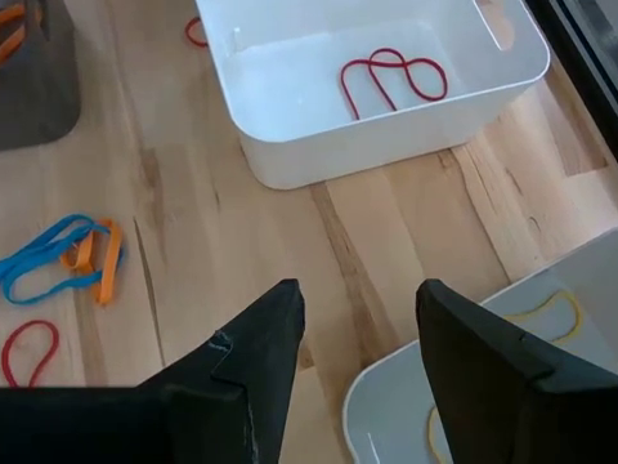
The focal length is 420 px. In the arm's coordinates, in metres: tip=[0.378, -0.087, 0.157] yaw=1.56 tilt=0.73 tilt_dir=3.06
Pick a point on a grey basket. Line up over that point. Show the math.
Grey basket: pixel (617, 307)
Where the gripper would land: (329, 355)
Offset right in the picture: about 0.177 m
Offset up in the picture: about 0.027 m
Picture right, in the arm's axes = (cos(yaw), sin(yaw)) = (cos(1.56), sin(1.56)) = (0.011, 1.000)
Picture up, in the arm's axes = (-sin(yaw), cos(yaw)) = (-1.000, 0.011)
Move = offset right * picture right + offset up * picture up = 0.177 * (0.011, 1.000) + 0.027 * (-1.000, 0.011) = (-0.025, 0.177) m
Goal = tip + move = (0.378, -0.087) + (-0.025, 0.177) = (0.353, 0.090) m
Distance to move = sqrt((-0.025)^2 + 0.177^2) = 0.179 m
Lined up to begin with (within 0.02 m)? 0.179 >= 0.02, so no
